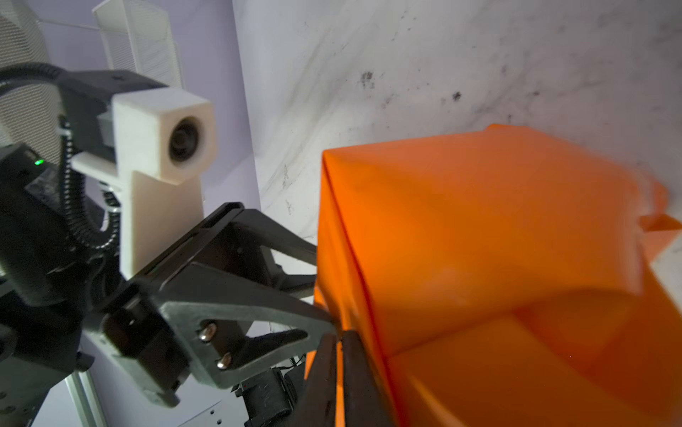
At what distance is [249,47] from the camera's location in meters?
0.477

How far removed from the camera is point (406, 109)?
8.23 inches

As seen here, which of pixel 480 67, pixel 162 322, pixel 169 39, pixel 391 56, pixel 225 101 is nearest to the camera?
pixel 162 322

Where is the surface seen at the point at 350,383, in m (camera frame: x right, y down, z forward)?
(0.004, 0.047, 0.069)

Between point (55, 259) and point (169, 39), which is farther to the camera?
point (169, 39)

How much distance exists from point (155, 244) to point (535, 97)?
0.221 m

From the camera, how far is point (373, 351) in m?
0.076

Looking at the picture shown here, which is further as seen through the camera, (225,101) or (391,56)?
(225,101)

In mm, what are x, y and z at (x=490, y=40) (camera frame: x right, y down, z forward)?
(97, -98, 151)

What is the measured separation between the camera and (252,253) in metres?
0.158

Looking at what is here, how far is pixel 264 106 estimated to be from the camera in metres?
0.472

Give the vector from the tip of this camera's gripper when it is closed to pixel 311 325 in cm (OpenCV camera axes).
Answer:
(-1.1, 0.0, 1.5)

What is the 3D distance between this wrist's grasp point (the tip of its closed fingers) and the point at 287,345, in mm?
38

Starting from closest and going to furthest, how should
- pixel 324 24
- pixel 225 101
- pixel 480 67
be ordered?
pixel 480 67, pixel 324 24, pixel 225 101

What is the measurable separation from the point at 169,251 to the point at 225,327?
47 mm

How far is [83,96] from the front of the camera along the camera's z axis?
87 mm

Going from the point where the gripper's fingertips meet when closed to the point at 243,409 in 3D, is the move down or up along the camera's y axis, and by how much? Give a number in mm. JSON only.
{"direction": "down", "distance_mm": 223}

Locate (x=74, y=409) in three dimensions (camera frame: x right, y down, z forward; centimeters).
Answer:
(-52.9, 38.1, 48.1)

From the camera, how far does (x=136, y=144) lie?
92 mm

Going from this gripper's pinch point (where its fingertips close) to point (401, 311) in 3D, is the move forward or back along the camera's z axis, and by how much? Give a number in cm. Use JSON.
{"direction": "back", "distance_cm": 1.8}

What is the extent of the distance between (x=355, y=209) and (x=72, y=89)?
0.110 metres

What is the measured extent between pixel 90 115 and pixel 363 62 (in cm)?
21.7

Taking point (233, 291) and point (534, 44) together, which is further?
point (534, 44)

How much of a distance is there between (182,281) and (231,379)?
5.8cm

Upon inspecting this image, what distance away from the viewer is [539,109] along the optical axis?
0.452ft

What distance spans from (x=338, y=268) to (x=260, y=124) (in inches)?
18.86

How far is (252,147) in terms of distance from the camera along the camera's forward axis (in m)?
0.609
